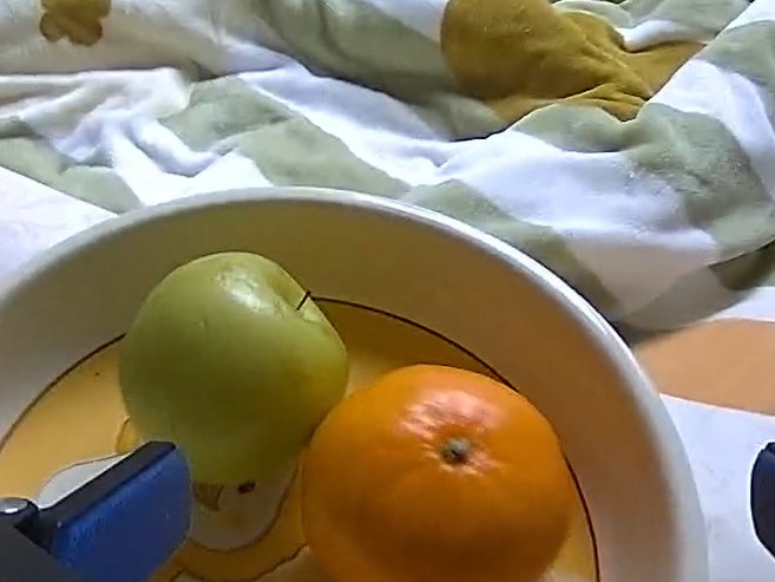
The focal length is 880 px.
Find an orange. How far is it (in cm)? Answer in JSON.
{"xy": [435, 478], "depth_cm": 16.3}
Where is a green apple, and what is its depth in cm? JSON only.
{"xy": [231, 366], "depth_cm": 18.6}
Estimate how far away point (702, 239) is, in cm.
45.8
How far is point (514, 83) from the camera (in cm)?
57.6
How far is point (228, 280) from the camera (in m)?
0.192
